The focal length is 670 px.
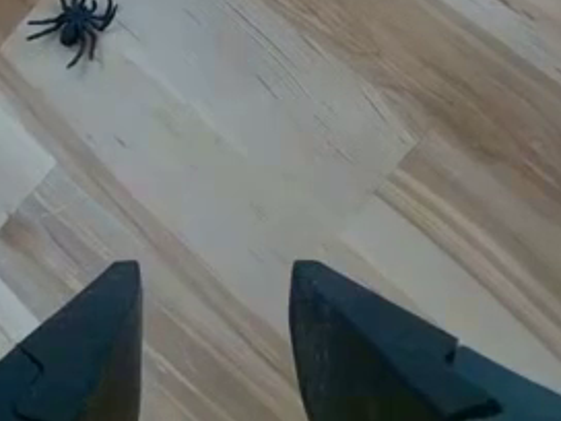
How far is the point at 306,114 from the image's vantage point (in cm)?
22.2

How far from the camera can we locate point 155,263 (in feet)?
0.722

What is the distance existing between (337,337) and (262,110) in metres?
0.145

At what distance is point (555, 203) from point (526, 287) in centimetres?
2.6

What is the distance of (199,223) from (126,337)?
14.1 cm

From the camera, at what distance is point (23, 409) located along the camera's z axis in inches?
2.31

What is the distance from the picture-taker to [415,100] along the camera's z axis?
0.219 m

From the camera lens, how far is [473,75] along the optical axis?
0.717 ft

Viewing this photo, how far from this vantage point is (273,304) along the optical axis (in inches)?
8.46

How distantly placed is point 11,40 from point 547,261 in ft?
0.636

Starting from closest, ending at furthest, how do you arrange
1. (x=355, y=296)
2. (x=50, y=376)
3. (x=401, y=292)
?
(x=50, y=376)
(x=355, y=296)
(x=401, y=292)

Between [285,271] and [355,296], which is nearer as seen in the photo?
[355,296]

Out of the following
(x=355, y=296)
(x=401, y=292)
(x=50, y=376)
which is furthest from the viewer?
(x=401, y=292)

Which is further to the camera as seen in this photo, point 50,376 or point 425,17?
point 425,17

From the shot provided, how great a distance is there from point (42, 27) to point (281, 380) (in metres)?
0.150

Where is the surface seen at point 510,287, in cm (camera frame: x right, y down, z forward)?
(6.5, 2.2, 21.0)

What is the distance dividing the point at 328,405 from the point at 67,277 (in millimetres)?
152

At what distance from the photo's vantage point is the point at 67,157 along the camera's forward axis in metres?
0.228

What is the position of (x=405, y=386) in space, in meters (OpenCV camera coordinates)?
(0.012, 0.018, 0.071)

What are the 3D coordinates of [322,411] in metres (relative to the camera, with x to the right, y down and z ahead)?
(0.005, 0.027, 0.094)

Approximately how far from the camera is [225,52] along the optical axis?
227 millimetres

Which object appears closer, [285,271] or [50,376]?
[50,376]

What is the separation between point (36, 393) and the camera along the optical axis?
6.2 cm
